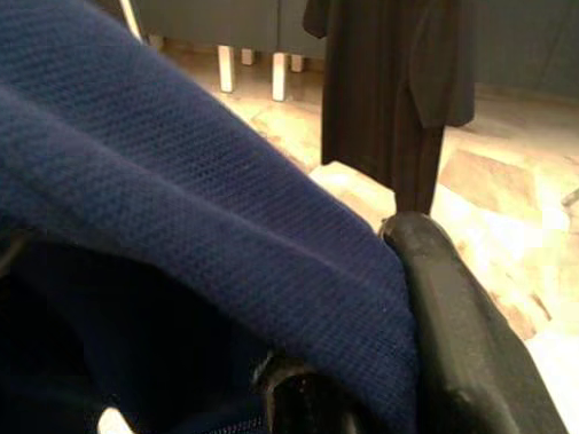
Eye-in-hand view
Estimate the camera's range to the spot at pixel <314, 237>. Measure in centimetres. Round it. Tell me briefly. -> About 6 centimetres.
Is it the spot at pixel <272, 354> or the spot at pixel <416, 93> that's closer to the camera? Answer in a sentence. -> The spot at pixel <272, 354> is nearer the lens.
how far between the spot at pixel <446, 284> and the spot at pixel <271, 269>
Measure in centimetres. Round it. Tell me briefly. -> Roughly 3 centimetres.
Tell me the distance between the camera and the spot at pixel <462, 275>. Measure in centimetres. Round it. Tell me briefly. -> Close to 7 centimetres.
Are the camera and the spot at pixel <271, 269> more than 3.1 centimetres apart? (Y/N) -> Y
